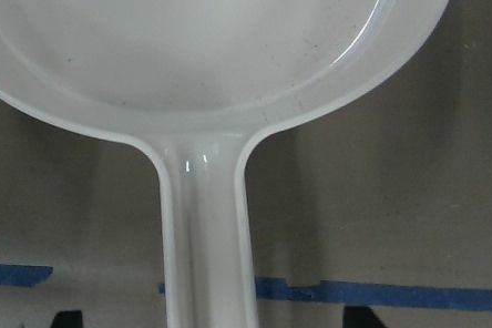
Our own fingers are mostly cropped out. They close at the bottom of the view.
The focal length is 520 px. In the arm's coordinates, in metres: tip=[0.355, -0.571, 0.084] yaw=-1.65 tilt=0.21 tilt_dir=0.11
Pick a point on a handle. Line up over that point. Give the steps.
Handle: pixel (204, 243)
Spot straight below the gripper: (209, 320)
Gap right in the image ~ 0.000 m
Gap up in the image ~ 0.025 m
Image right, in the arm's axes = (cos(yaw), sin(yaw)) = (cos(-1.65), sin(-1.65)) = (-0.079, -0.997)
Image up, in the arm's axes = (-sin(yaw), cos(yaw)) = (0.997, -0.079)
Move = gap right * image right + gap up * image up = 0.000 * (-0.079, -0.997) + 0.025 * (0.997, -0.079) = (0.025, -0.002) m
New position = tip + move = (0.355, -0.571) + (0.025, -0.002) = (0.380, -0.573) m
Distance to move = sqrt(0.025**2 + (-0.002)**2) = 0.025 m
Lined up before moving (within 0.02 m)? 0.025 >= 0.02, so no
